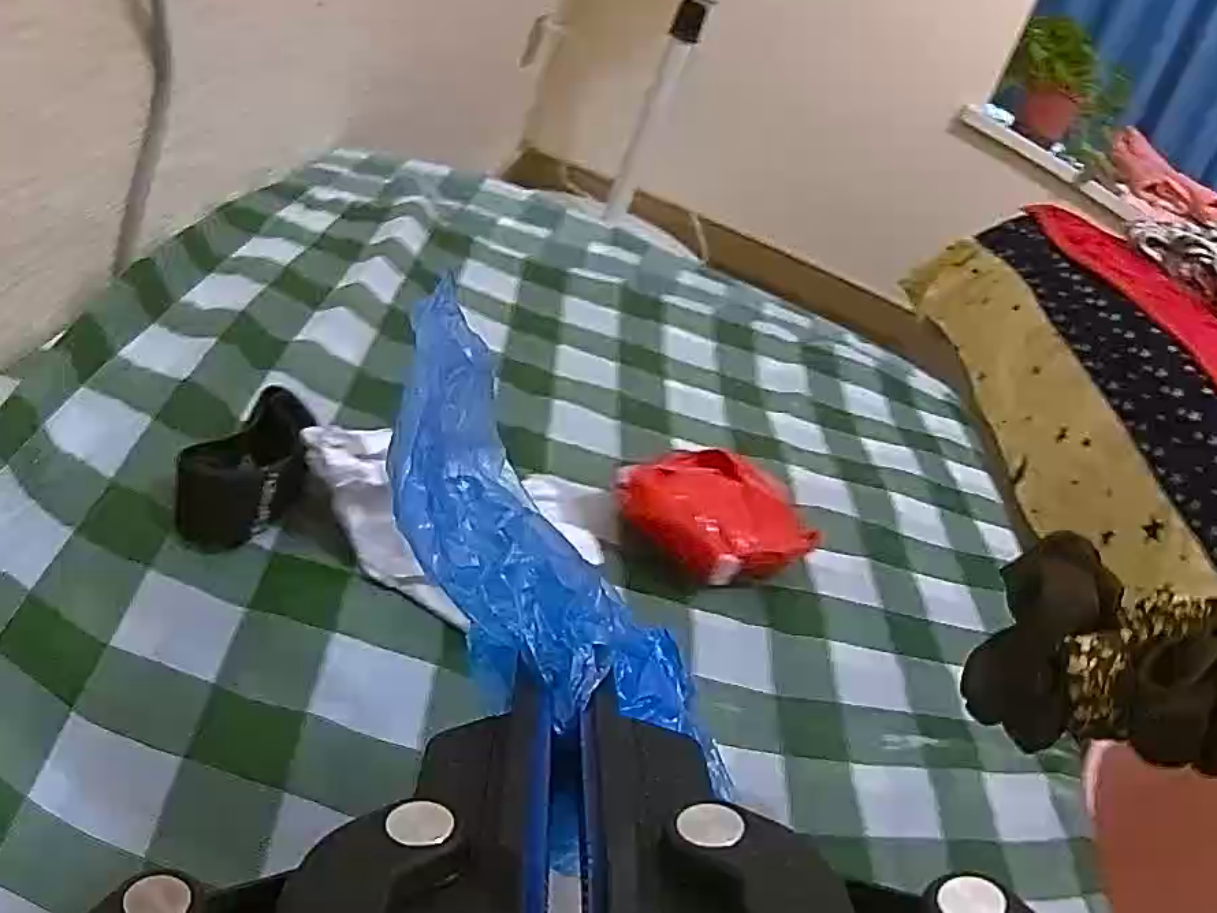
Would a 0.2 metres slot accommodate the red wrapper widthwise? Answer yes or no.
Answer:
yes
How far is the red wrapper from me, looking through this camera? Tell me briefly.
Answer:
0.314 metres from the camera.
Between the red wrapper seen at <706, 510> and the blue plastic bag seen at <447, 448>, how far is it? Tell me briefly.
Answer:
About 0.180 metres.
